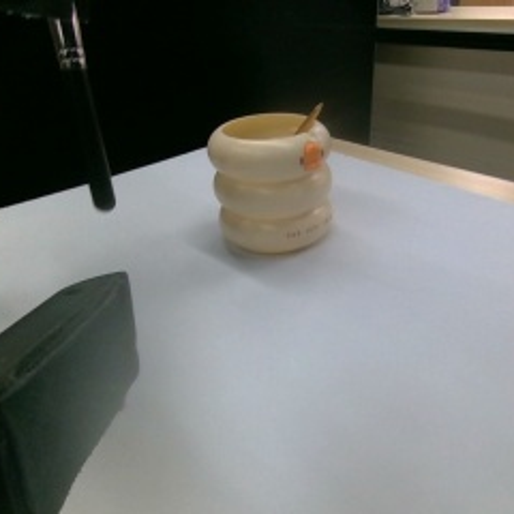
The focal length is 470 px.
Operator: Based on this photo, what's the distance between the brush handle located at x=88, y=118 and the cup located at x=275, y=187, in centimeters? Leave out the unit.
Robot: 15.8
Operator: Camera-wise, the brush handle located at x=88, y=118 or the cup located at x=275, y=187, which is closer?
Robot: brush handle
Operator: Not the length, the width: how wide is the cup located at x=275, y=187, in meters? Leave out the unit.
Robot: 0.096
